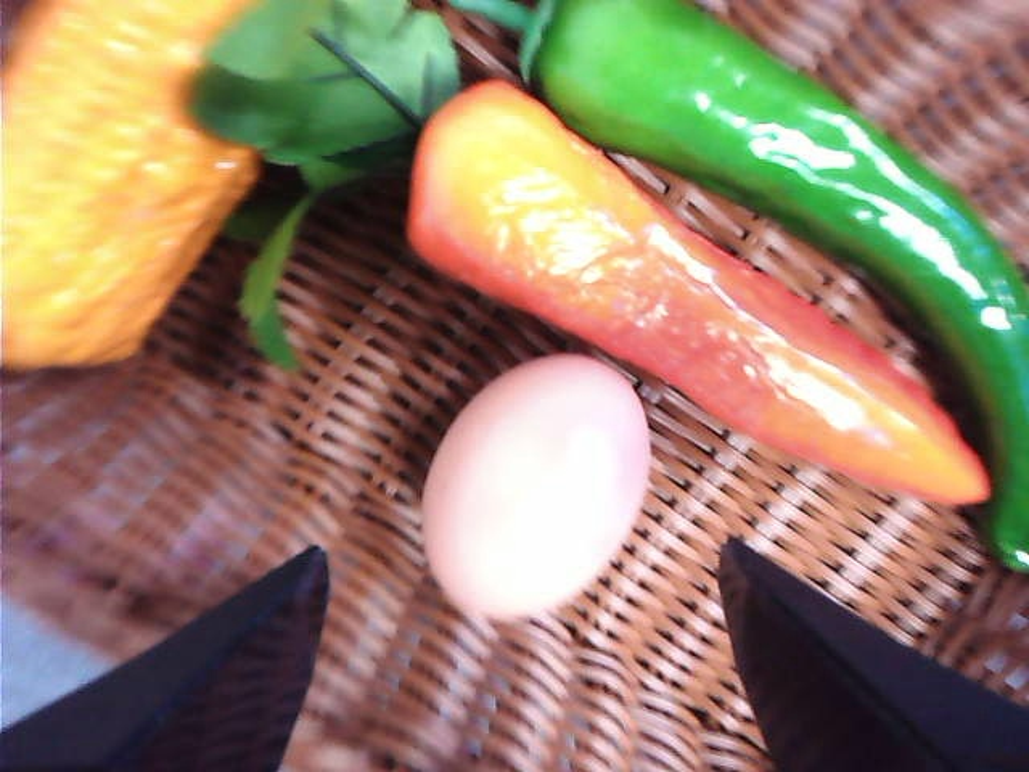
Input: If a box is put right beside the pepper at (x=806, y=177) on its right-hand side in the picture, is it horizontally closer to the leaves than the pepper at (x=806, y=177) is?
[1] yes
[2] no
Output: [2] no
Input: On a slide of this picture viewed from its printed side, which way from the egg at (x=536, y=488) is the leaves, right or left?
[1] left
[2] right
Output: [1] left
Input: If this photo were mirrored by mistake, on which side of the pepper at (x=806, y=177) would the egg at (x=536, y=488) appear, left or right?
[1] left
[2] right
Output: [2] right
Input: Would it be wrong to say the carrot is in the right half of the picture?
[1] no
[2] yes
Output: [1] no
